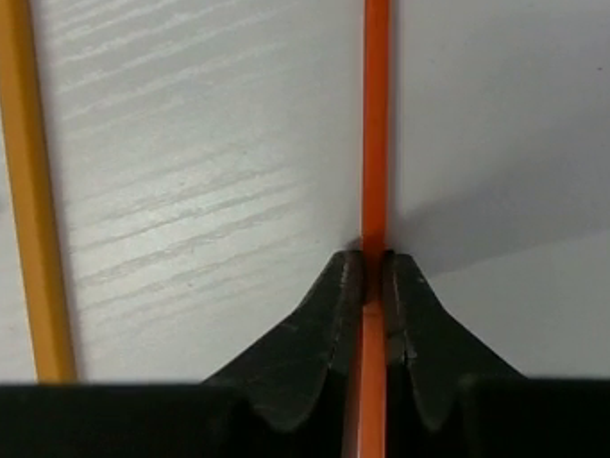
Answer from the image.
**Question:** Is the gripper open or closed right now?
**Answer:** Closed around a thin stick

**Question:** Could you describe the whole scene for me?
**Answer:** Two dark gripper fingers come up from the bottom of the view and meet around a thin, straight orange-red stick. A thicker yellow-orange stick lies on the left. The background is a pale whitish-grey surface with streaky, grain-like marks on the left and a soft shadow on the right.

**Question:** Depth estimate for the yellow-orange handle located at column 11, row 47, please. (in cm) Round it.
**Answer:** 13 centimetres.

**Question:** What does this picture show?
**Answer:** Dark gripper fingers are positioned on either side of a thin orange-red stick, with a yellow-orange stick lying to the left on a pale surface.

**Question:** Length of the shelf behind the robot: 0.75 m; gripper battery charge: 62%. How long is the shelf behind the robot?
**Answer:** The shelf behind the robot is 0.75 m long.

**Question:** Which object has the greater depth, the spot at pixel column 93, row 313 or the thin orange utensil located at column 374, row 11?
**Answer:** The spot at pixel column 93, row 313.

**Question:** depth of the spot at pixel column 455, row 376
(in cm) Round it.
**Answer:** 8 centimetres.

